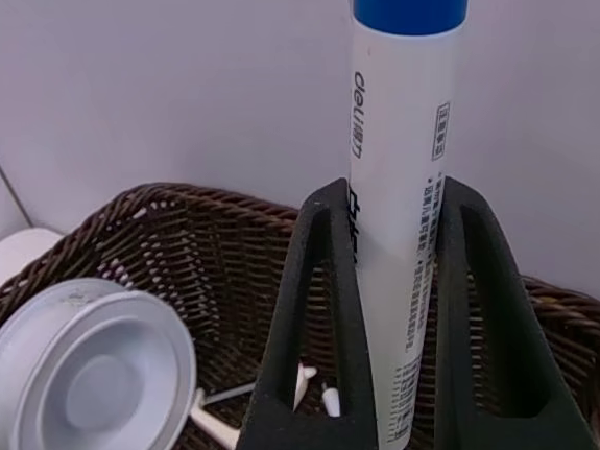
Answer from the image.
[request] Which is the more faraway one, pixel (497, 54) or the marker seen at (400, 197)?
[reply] pixel (497, 54)
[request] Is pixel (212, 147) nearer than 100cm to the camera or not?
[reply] Yep
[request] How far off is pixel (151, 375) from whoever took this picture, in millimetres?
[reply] 375
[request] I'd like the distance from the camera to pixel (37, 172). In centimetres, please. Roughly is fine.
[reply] 58
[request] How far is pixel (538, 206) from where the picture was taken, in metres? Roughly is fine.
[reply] 0.28
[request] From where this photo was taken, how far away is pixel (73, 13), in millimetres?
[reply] 411
